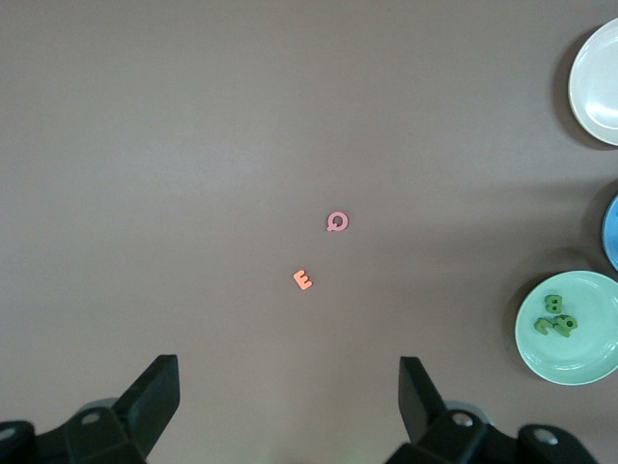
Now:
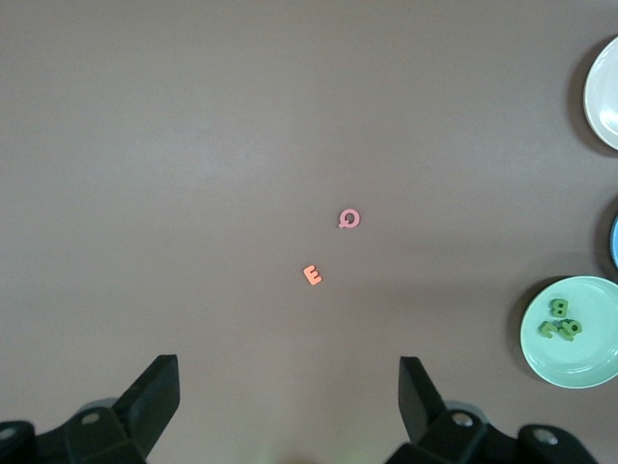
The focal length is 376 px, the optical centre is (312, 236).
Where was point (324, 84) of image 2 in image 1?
[307, 87]
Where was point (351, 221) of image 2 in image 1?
[339, 224]
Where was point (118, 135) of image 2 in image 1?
[102, 146]
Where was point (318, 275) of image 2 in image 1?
[308, 279]
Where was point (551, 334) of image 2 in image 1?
[547, 331]
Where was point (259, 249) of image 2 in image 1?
[248, 256]
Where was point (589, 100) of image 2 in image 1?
[574, 92]
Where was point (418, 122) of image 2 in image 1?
[403, 121]
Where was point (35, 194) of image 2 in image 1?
[21, 208]
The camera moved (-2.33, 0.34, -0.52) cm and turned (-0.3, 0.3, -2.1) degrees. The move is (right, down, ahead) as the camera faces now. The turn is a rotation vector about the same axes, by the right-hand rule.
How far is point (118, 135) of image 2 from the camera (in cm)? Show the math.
In image 1: (102, 146)
Lens distortion: small
Corrected for the turn = (102, 146) rotated by (0.3, -0.3, 2.1) degrees = (103, 136)
Parallax in x = 103 - 118 = -15 px
Pixels from centre = 103 - 312 = -209 px
Depth = (focal length · move right - pixels from centre · move ahead) / parallax = (376 · (-2.33) - (-209) · (-0.52)) / (-15) = (-876.08 - 108.68) / (-15) = -984.76 / (-15) = 65.7 cm
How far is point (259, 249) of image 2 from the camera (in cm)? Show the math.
In image 1: (248, 256)
Lens distortion: small
Corrected for the turn = (248, 256) rotated by (0.3, -0.3, 2.1) degrees = (245, 252)
Parallax in x = 245 - 259 = -14 px
Pixels from centre = 245 - 312 = -67 px
Depth = (focal length · move right - pixels from centre · move ahead) / parallax = (376 · (-2.33) - (-67) · (-0.52)) / (-14) = (-876.08 - 34.84) / (-14) = -910.92 / (-14) = 65.1 cm
